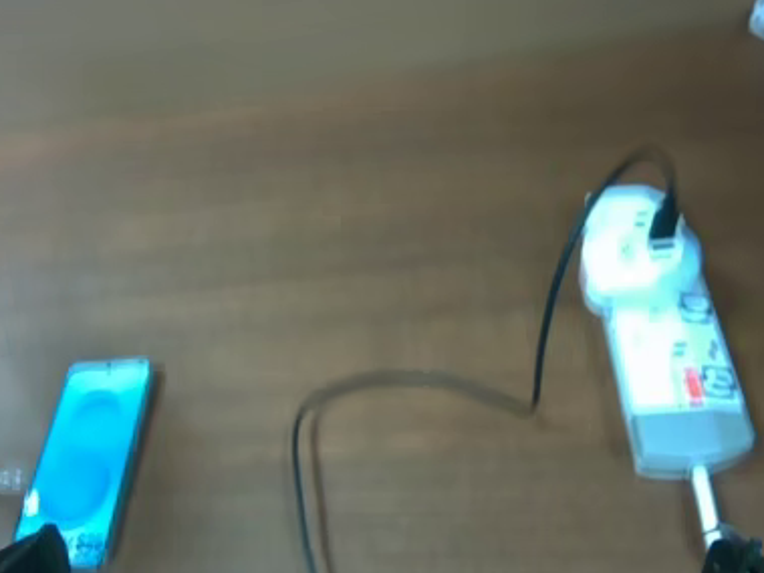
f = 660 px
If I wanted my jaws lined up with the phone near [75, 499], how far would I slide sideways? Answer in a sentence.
The off-center distance of the phone near [75, 499] from the gripper centerline is 8.1 inches left.

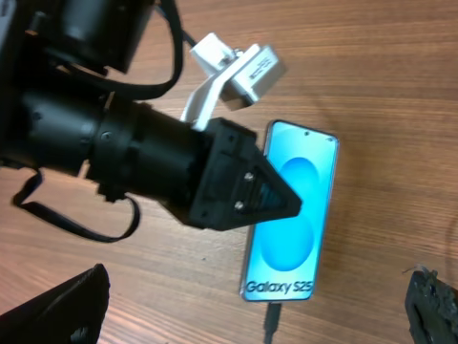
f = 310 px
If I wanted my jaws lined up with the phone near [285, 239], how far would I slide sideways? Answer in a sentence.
The off-center distance of the phone near [285, 239] from the gripper centerline is 0.9 inches right.

